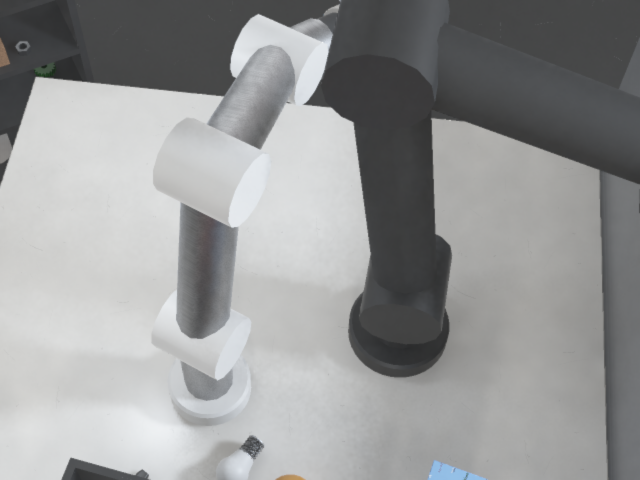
Please tell me the depth of the bulb seen at (240, 460) as seen from the camera. Give it in meters. Roughly is fine.
=> 1.4 m.
How much distance separates the camera from the point at (67, 475) in meters? Roughly is fine.
=> 1.3 m.
Give me the range from the camera to the point at (529, 203). Give it in meters. Roughly is fine.
=> 1.6 m.
What's the 3D distance the point at (67, 475) to the point at (394, 349) in meters? Roughly is fine.
=> 0.5 m.
please estimate depth for the point at (304, 7)
Give it in meters. Roughly is fine.
=> 2.7 m.
Distance of the point at (394, 349) from camera < 0.8 m? Answer yes or no.
=> No.
Estimate the camera's range to the point at (497, 124). Give it in meters. Roughly is fine.
=> 1.0 m.
